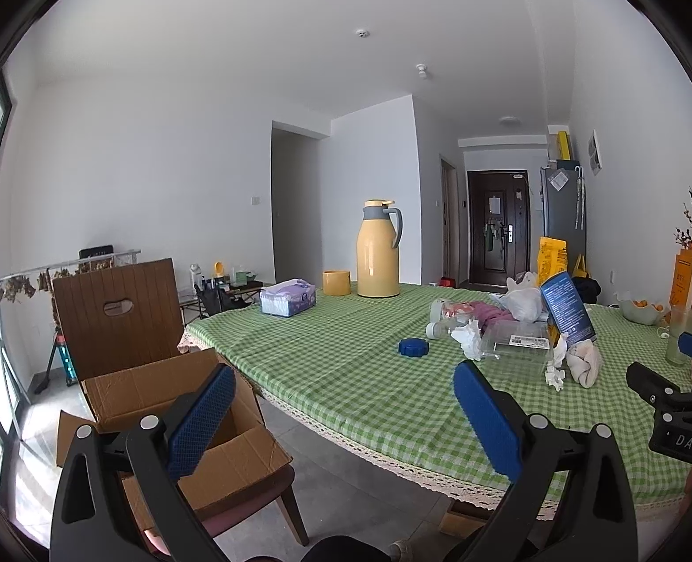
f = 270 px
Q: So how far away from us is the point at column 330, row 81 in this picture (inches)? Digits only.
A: 97
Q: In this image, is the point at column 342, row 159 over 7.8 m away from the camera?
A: no
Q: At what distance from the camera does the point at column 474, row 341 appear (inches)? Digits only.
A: 15
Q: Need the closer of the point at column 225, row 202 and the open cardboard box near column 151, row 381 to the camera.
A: open cardboard box near column 151, row 381
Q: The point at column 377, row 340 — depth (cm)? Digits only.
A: 50
